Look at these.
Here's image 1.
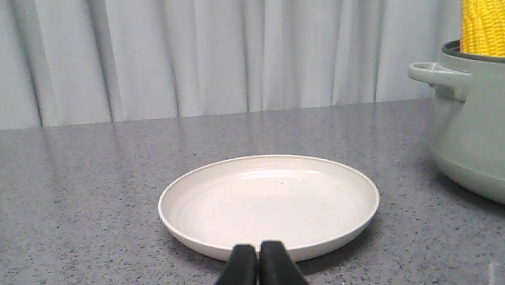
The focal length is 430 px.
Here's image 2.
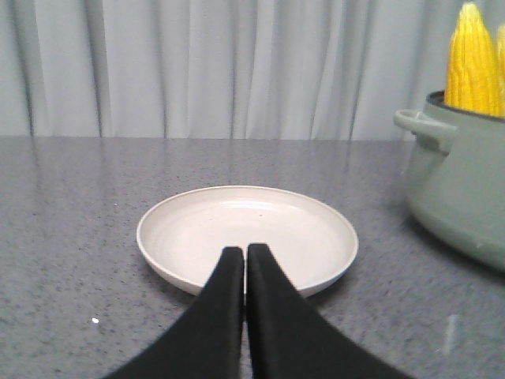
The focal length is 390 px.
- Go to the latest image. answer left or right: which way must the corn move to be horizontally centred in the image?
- left
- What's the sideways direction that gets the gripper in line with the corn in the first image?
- right
